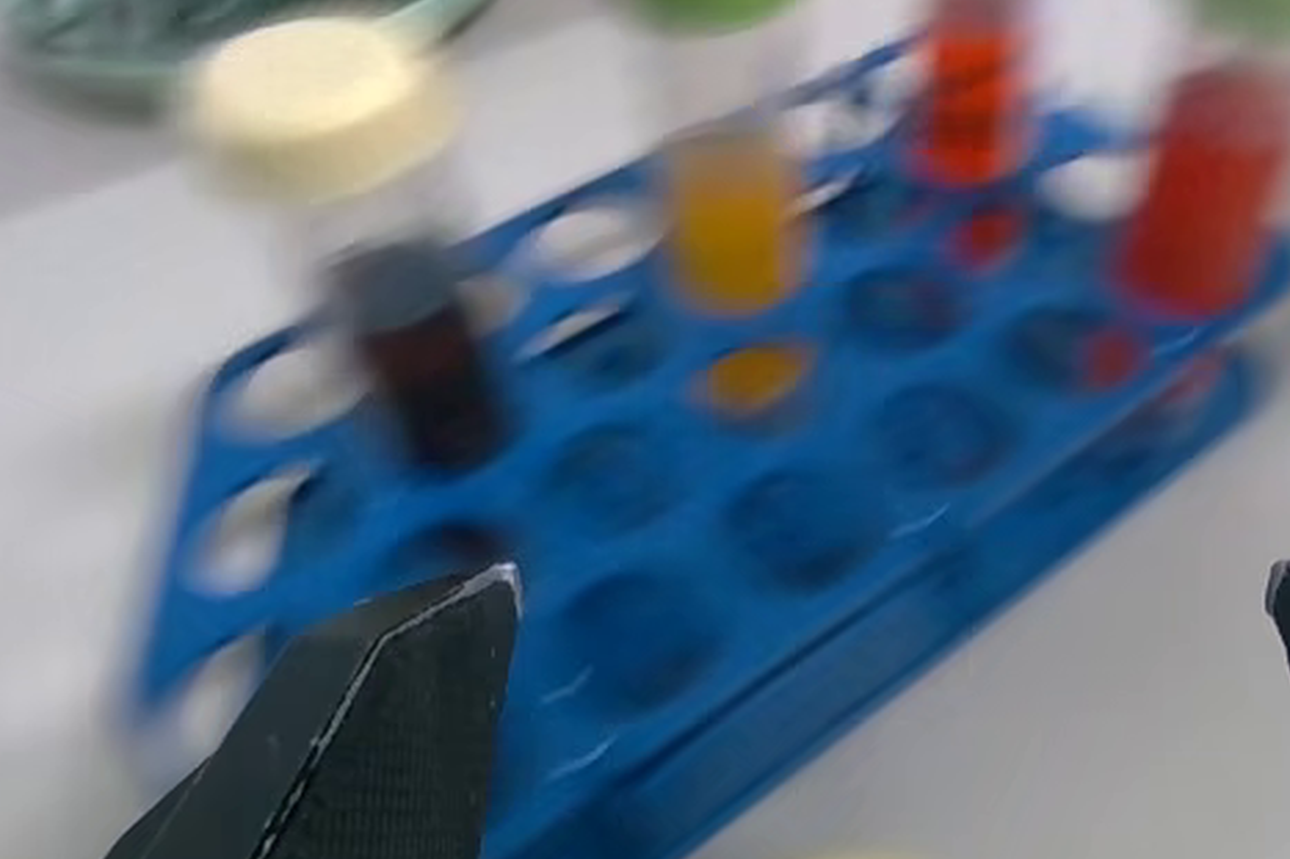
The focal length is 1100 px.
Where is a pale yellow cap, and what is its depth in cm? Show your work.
Position in the image: (307, 109)
Endpoints: (191, 137), (442, 81)
Apparent span = √((442 − 191)² + (137 − 81)²) = 257 px
Actual span ≈ 3.8 cm
Depth = focal length × actual span / apparent span = 1100 × 3.8 / 257 = 16.3 cm
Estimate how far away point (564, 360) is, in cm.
23.2
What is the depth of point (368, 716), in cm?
7.0
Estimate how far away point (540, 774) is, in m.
0.17
